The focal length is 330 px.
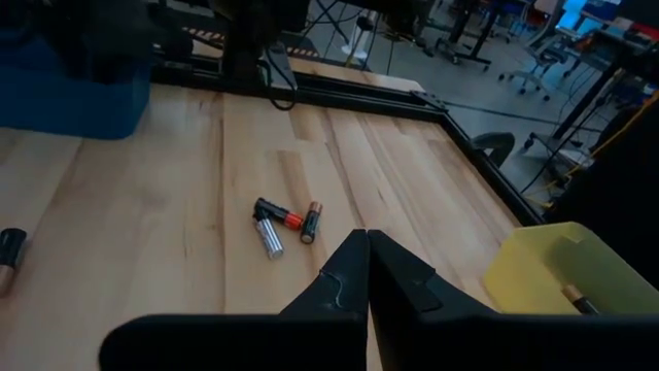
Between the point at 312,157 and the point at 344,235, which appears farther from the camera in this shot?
the point at 312,157

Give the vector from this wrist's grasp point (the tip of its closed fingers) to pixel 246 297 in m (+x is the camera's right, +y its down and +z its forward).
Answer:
(-0.078, 0.067, 0.152)

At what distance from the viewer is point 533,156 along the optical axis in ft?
9.46

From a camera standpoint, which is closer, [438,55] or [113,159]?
[113,159]

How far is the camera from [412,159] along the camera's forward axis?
49.6 cm

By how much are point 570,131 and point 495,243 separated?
3617mm

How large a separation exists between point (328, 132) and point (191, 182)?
0.713 feet

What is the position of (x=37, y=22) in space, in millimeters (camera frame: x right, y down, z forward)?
(-234, -131, 262)

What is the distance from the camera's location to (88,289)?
0.23 metres

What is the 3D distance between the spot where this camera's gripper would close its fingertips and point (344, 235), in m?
0.23

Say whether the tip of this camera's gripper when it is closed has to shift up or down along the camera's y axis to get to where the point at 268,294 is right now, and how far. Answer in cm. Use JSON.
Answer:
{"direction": "down", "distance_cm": 6.7}

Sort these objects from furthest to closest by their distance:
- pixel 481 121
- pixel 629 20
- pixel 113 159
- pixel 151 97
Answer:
1. pixel 481 121
2. pixel 629 20
3. pixel 151 97
4. pixel 113 159

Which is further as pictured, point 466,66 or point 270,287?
point 466,66

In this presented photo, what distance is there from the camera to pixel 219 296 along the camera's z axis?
256 mm

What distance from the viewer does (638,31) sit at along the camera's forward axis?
232.6 centimetres

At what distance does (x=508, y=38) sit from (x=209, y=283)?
6.05 meters

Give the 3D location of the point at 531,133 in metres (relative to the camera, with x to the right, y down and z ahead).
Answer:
(1.769, -0.482, 2.943)

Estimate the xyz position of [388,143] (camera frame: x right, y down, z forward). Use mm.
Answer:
(86, -67, 510)

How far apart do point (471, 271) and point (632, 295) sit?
0.497 feet

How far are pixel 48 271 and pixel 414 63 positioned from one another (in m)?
4.02

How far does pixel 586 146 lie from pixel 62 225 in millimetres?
4023

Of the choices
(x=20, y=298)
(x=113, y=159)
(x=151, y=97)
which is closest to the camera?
(x=20, y=298)

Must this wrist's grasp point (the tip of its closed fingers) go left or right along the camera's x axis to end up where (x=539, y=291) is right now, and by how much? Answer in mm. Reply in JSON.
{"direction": "right", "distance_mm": 172}

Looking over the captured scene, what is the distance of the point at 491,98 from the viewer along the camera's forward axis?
11.983 feet

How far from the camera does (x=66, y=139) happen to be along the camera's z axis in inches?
12.88

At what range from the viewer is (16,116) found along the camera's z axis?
0.31 m

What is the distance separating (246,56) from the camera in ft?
1.53
